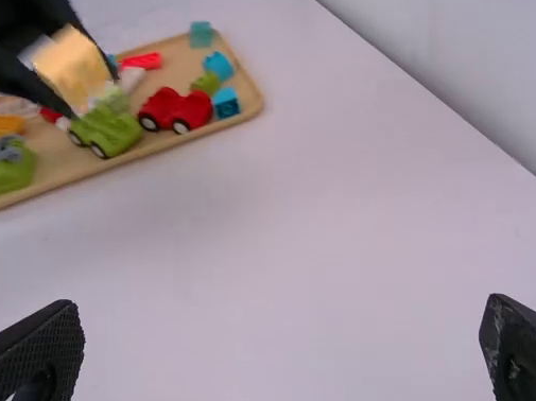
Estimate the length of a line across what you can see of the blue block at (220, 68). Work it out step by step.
Physical size ≈ 4.3 cm
Opposite edges: (208, 56), (230, 78)
Size in pixels = √((230 − 208)² + (78 − 56)²) = 31 px
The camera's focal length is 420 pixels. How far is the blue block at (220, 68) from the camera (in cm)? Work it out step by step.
Depth = focal length × physical size ÷ size in pixels = 420 × 4.3 ÷ 31 = 58.3 cm
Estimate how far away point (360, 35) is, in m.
0.69
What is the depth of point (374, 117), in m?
0.51
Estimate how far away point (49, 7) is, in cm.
24.5
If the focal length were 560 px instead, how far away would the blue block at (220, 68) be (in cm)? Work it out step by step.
Depth = focal length × physical size ÷ size in pixels = 560 × 4.3 ÷ 31 = 77.7 cm
